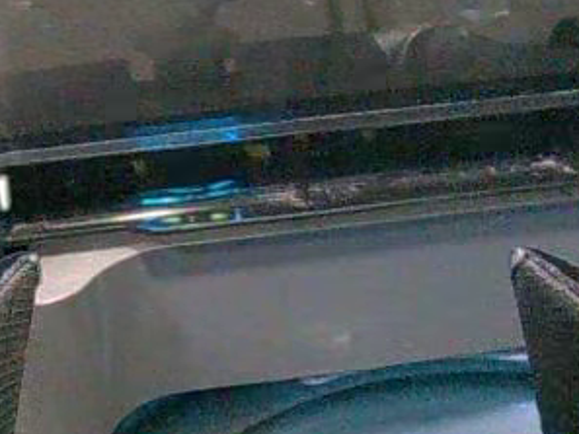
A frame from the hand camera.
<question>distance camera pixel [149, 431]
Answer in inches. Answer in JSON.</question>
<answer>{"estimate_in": 13.4}</answer>
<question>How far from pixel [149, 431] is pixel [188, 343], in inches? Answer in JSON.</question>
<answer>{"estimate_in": 3.2}</answer>
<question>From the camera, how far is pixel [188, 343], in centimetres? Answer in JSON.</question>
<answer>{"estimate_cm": 27.9}</answer>
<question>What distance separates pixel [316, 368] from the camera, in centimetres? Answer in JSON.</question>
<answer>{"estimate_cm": 30.5}</answer>
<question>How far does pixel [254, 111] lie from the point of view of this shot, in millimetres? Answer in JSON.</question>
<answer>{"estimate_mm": 271}</answer>
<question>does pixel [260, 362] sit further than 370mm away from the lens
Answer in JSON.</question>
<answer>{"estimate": false}</answer>
